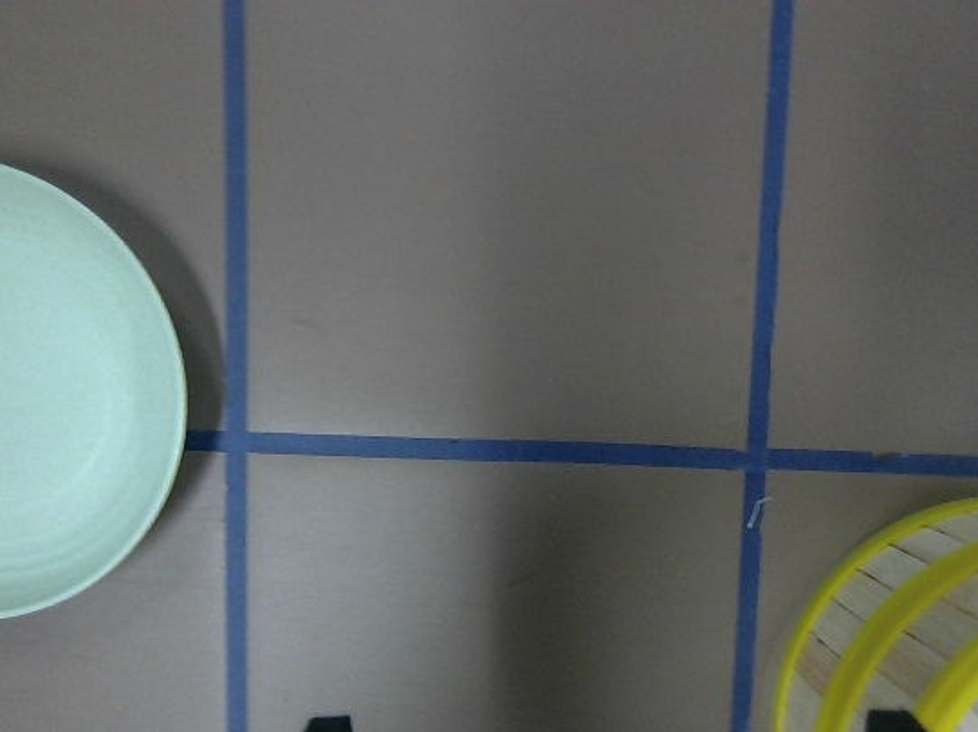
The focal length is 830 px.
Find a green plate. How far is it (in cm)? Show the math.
Location: (71, 379)
Edge pixels: (71, 199), (71, 595)
Span in the image = 595 - 199 = 396 px
Actual span ~ 17.4 cm
Depth = focal length * actual span / span in the image = 830 * 17.4 / 396 = 36.5 cm
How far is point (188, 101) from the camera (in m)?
0.377
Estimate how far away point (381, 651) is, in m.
0.400
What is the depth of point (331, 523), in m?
0.394
